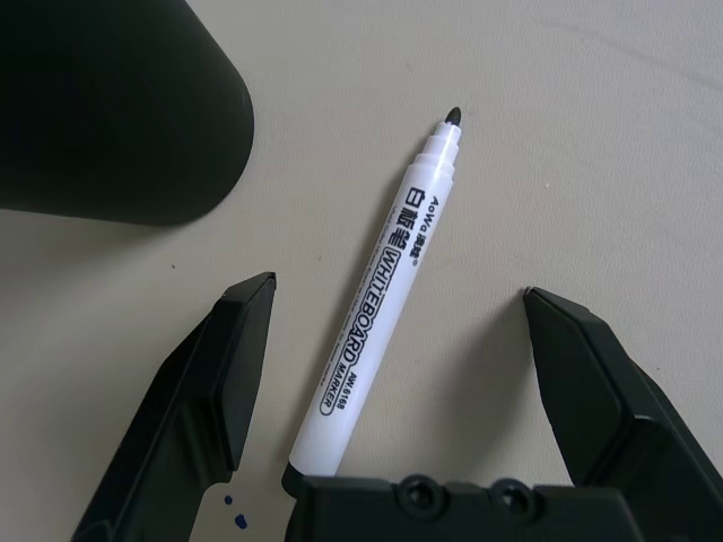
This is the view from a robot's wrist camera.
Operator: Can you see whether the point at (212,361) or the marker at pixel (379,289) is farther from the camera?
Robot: The marker at pixel (379,289).
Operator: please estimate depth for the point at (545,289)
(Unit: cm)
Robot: The depth is 12.6cm.
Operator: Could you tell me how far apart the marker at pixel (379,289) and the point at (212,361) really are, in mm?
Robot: Roughly 50mm in a straight line.
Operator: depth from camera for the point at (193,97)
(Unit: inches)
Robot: It's about 3.9in away.
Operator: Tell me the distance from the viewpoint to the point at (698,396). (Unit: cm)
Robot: About 11.9cm.
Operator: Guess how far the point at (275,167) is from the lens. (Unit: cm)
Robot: The depth is 13.8cm.
